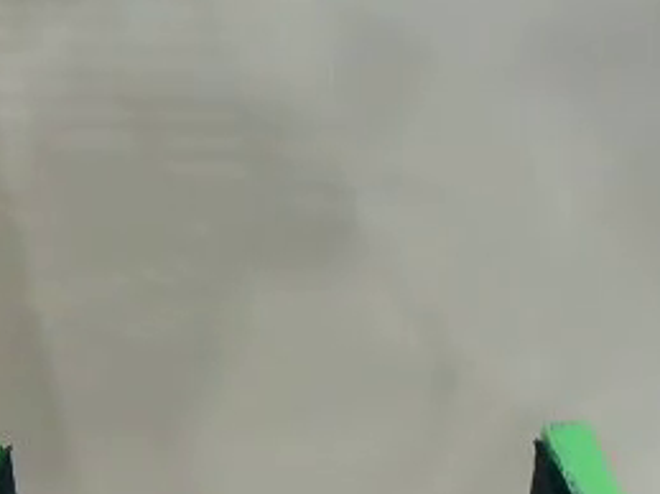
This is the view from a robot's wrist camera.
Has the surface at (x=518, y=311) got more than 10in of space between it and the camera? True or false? true
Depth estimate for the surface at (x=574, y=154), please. 15.8in, roughly.
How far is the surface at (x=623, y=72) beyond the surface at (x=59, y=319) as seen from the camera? The surface at (x=623, y=72) is 2.7in farther back.
